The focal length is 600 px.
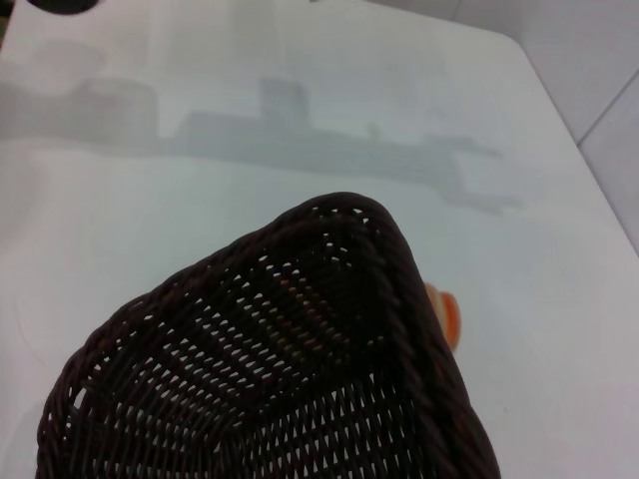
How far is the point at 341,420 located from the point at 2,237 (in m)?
0.254

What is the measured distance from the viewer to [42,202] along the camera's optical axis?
427 mm

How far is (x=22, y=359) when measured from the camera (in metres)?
0.355

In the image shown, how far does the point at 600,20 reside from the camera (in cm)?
70.6

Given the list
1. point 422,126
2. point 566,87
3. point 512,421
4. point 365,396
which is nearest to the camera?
point 365,396

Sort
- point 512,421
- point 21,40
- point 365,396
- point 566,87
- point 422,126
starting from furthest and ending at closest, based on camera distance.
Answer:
point 566,87, point 422,126, point 21,40, point 512,421, point 365,396

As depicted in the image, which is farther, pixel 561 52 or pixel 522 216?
pixel 561 52

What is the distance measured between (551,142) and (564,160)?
0.096ft

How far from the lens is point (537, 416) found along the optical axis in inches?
17.51

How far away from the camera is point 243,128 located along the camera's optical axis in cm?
54.2

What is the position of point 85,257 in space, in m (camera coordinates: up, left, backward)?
(-0.012, 0.162, -0.410)

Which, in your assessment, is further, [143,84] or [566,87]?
[566,87]

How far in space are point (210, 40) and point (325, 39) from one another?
0.453ft

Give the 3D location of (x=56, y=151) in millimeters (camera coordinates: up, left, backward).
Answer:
(68, 203, -459)

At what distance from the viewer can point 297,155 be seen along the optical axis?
1.782ft

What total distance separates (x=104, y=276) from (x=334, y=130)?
0.890 ft

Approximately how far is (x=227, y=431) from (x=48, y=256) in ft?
0.557

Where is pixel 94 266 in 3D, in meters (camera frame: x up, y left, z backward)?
(-0.017, 0.155, -0.408)

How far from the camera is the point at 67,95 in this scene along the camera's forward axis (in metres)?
0.499

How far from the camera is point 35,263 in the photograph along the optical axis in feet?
1.297

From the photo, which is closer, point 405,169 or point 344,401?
point 344,401

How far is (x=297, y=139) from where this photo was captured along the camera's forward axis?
557mm

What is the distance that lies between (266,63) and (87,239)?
28.6 cm
